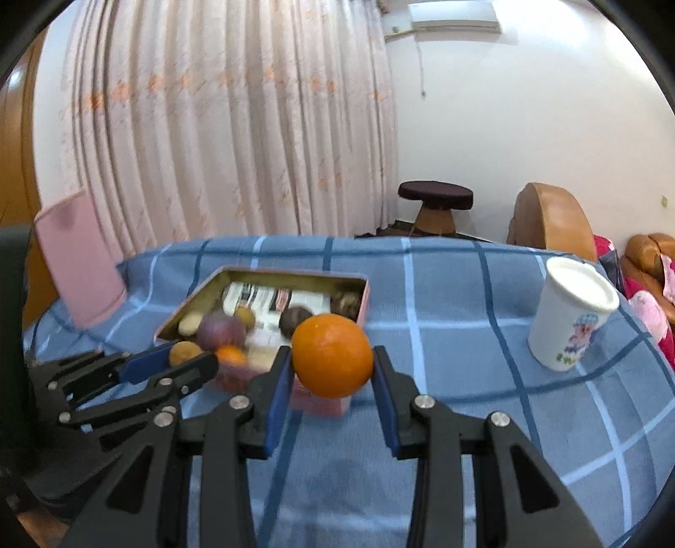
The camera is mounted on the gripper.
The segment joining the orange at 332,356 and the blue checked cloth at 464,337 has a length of 21.8 cm.
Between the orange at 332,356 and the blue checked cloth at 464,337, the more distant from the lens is the blue checked cloth.
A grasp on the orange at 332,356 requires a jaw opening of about 3.4 cm.
